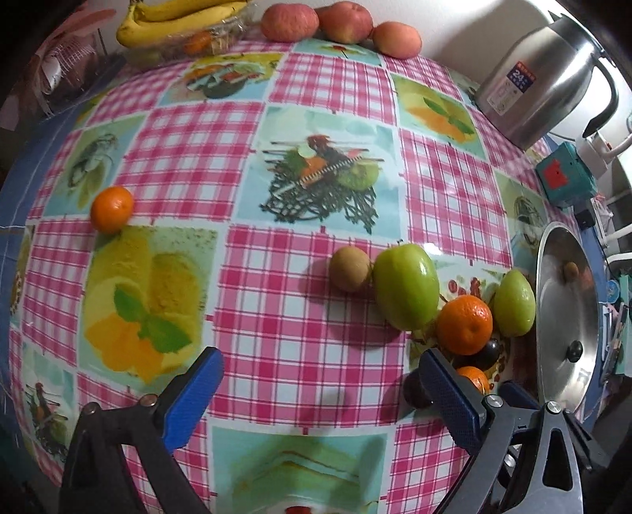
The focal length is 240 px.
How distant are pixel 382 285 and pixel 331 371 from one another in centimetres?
6.0

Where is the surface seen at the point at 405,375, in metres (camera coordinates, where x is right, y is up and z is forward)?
(0.057, -0.064, 0.145)

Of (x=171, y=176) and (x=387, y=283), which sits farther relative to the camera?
(x=171, y=176)

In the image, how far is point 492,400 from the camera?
6.3cm

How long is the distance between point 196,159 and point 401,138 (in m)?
0.177

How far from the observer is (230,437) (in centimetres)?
12.0

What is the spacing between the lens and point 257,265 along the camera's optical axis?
0.479 ft

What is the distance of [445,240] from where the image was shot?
170mm

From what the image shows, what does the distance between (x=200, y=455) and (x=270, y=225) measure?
160 millimetres

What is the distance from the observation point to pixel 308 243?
0.153 m

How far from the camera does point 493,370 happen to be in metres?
0.156

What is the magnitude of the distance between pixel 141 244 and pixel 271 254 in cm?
9.7

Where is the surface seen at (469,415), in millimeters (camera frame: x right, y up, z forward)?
(50, -46, 61)

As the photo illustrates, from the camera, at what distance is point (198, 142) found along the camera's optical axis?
0.515 ft

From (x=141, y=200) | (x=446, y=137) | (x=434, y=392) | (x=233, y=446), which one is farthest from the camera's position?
(x=446, y=137)

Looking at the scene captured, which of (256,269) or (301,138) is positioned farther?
(301,138)

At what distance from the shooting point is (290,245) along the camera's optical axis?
0.152 m
